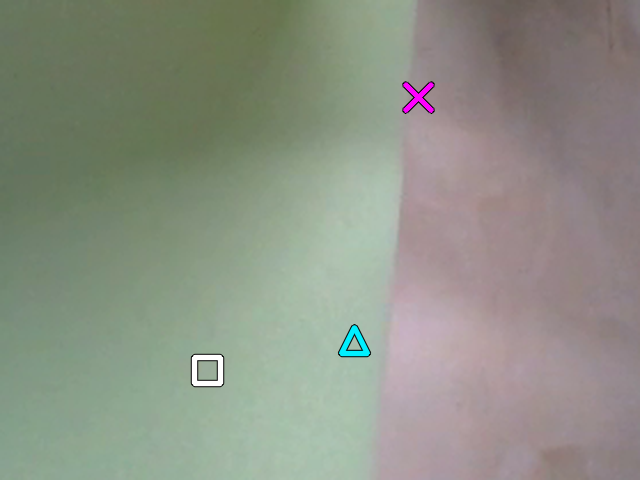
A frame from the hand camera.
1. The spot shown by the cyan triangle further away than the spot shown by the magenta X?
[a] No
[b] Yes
a
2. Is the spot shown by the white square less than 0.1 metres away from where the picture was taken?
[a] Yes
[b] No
a
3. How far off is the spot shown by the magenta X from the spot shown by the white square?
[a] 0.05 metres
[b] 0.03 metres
a
